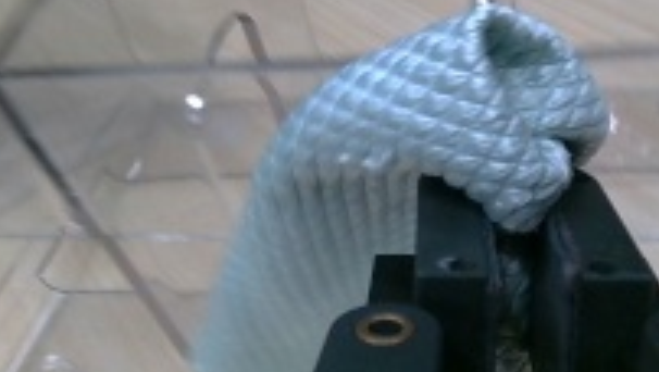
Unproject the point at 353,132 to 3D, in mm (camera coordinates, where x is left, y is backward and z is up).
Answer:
(-3, -93, 7)

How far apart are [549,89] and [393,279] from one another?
0.032 meters

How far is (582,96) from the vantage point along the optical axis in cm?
9.0

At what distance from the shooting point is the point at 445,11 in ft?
1.110

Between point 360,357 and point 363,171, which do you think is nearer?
point 360,357

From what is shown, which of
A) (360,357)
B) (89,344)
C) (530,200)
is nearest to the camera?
(360,357)

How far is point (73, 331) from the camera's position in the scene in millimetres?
247

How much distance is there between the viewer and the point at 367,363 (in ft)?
0.210

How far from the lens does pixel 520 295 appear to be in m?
0.089

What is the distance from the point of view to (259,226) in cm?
10.8

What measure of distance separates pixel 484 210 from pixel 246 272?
45 mm

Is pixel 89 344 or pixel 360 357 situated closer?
pixel 360 357

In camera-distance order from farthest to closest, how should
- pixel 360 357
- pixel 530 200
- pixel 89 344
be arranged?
pixel 89 344 > pixel 530 200 > pixel 360 357

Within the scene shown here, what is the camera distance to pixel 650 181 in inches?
9.28

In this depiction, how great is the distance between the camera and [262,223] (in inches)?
4.23

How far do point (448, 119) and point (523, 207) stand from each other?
0.014 meters

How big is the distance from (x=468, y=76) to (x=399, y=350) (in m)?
0.038

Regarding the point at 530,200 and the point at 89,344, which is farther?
the point at 89,344

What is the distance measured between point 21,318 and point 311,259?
0.183 meters

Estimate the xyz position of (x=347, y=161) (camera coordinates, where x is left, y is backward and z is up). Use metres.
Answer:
(-0.003, -0.094, 0.003)

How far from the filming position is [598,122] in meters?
0.092

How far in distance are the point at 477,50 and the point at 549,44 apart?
1.1 cm

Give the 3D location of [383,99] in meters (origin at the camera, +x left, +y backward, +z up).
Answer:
(-0.007, -0.091, 0.011)
